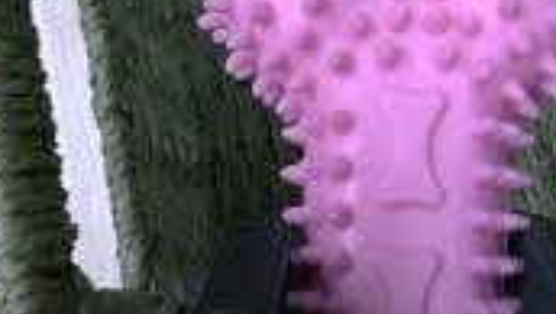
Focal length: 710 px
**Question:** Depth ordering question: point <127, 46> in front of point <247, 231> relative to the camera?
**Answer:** no

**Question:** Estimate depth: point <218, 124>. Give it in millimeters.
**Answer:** 221

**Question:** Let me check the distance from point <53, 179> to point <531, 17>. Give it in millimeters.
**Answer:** 75

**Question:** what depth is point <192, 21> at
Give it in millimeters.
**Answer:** 226

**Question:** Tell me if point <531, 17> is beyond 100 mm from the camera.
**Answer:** no

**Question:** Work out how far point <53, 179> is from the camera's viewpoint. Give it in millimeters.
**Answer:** 114

